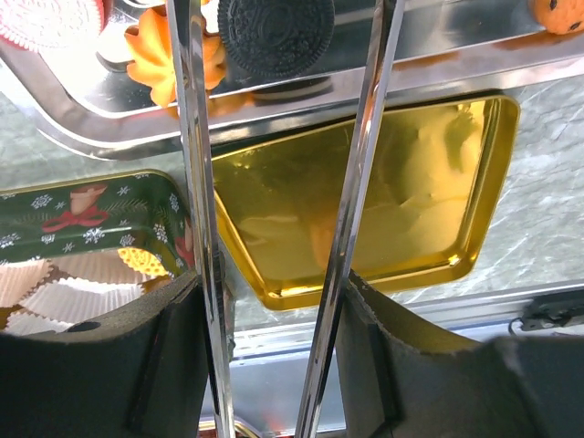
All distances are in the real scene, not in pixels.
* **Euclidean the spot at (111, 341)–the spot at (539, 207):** 28.9 centimetres
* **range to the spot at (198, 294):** 10.9 centimetres
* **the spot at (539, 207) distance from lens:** 25.6 centimetres
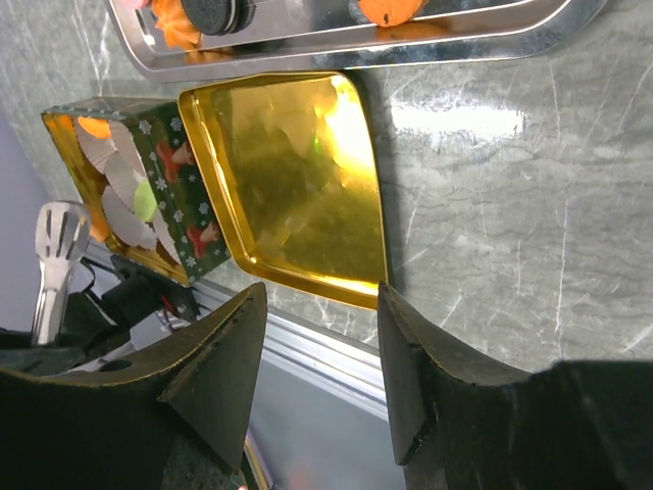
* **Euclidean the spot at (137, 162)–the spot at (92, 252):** 41.7 centimetres
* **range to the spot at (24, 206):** 68.5 centimetres
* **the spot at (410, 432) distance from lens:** 8.1 centimetres
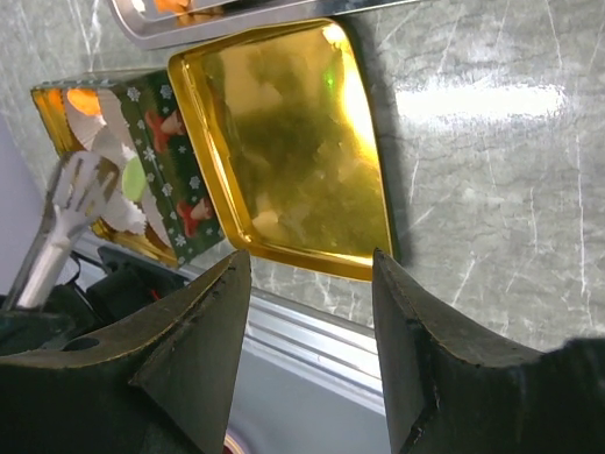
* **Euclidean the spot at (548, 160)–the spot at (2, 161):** 79.0 centimetres
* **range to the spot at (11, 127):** 70.3 centimetres
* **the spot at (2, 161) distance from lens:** 73.4 centimetres
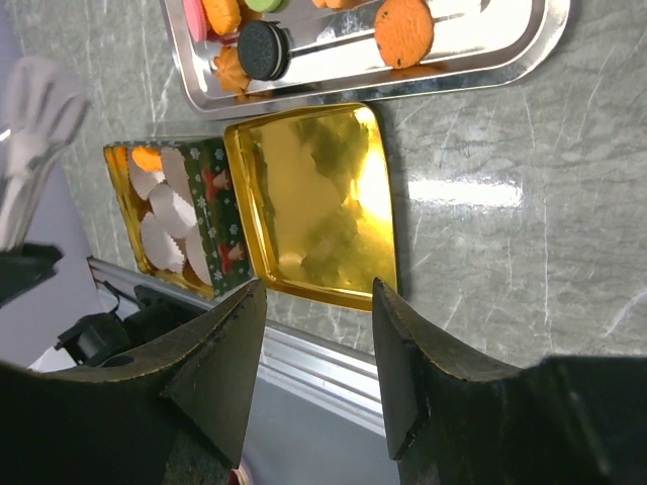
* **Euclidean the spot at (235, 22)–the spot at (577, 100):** 26.5 centimetres
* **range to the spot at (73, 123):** 29.2 centimetres
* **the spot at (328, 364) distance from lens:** 43.5 centimetres
